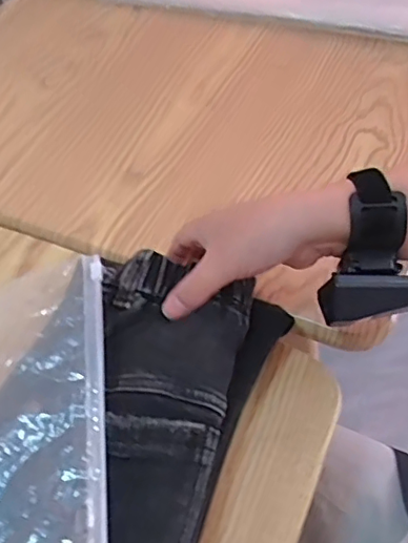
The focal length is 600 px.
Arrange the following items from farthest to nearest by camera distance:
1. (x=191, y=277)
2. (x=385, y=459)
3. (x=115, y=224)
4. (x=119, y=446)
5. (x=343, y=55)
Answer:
(x=343, y=55)
(x=385, y=459)
(x=115, y=224)
(x=191, y=277)
(x=119, y=446)

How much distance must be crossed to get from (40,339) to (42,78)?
15.46 inches

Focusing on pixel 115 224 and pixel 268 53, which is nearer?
pixel 115 224

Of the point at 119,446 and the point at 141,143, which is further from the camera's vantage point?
the point at 141,143

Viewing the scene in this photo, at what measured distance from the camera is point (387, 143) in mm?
595

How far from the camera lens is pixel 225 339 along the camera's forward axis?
15.82 inches

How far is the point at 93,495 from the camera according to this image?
34.1 centimetres

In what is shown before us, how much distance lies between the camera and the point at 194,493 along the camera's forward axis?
13.67 inches

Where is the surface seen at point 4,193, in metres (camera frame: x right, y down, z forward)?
(-0.185, -0.072, 0.573)

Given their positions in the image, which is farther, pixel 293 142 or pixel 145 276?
pixel 293 142

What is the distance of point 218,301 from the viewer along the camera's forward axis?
1.350ft

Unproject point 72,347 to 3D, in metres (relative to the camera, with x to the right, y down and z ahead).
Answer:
(-0.084, 0.049, 0.388)

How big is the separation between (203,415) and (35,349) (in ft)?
0.384

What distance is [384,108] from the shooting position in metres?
0.631

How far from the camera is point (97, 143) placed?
0.611 meters

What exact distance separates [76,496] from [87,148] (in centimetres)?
37.0

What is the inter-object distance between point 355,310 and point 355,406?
0.944 m

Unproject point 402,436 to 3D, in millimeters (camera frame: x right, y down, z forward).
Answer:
(425, 354, 1247)

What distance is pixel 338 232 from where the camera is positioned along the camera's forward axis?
375 millimetres

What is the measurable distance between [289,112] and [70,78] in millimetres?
250

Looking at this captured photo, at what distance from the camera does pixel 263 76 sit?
67.7 centimetres

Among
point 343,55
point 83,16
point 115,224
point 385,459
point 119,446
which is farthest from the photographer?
point 83,16

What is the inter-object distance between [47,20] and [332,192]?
20.96 inches
